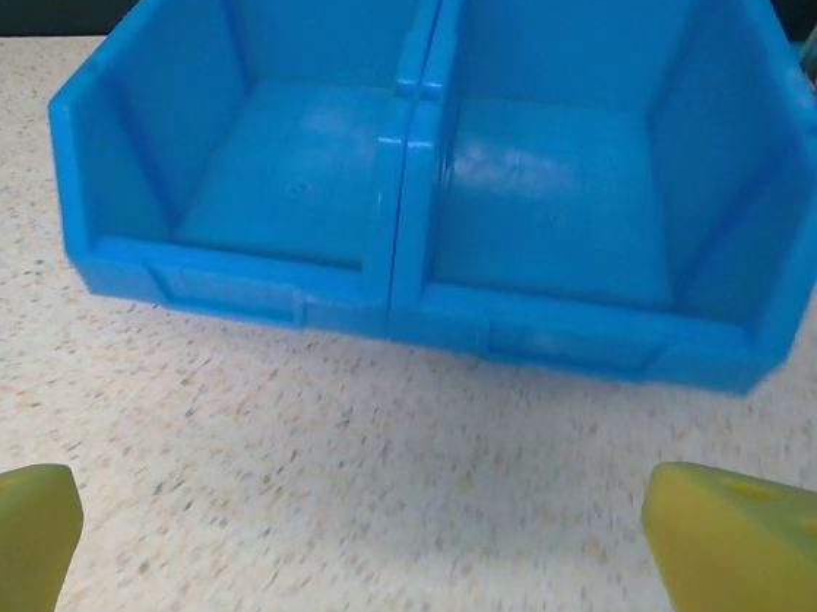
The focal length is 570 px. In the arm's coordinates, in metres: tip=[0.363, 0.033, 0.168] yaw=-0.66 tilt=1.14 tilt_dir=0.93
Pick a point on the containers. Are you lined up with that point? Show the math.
Containers: at (393, 291)
Going straight down, the gripper lands: below the image
Offset right in the image ≈ 0.010 m
Offset up in the image ≈ 0.116 m
Image right, in the arm's axes = (cos(yaw), sin(yaw)) = (cos(-0.66), sin(-0.66)) = (0.790, -0.613)
Image up, in the arm's axes = (-sin(yaw), cos(yaw)) = (0.613, 0.790)
Move = offset right * image right + offset up * image up = 0.010 * (0.790, -0.613) + 0.116 * (0.613, 0.790) = (0.079, 0.086) m
New position = tip + move = (0.363, 0.033) + (0.079, 0.086) = (0.442, 0.119) m
Distance to move = sqrt(0.079^2 + 0.086^2) = 0.117 m
Lined up (within 0.02 m)? 0.117 >= 0.02, so no
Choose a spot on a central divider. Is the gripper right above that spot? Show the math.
Central divider: at (426, 56)
Going straight down, the gripper lands: below the image
Offset right in the image ≈ 0.029 m
Offset up in the image ≈ 0.202 m
Image right, in the arm's axes = (cos(yaw), sin(yaw)) = (cos(-0.66), sin(-0.66)) = (0.790, -0.613)
Image up, in the arm's axes = (-sin(yaw), cos(yaw)) = (0.613, 0.790)
Move = offset right * image right + offset up * image up = 0.029 * (0.790, -0.613) + 0.202 * (0.613, 0.790) = (0.147, 0.142) m
New position = tip + move = (0.363, 0.033) + (0.147, 0.142) = (0.510, 0.175) m
Distance to move = sqrt(0.147^2 + 0.142^2) = 0.204 m
Lined up (within 0.02 m)? 0.204 >= 0.02, so no
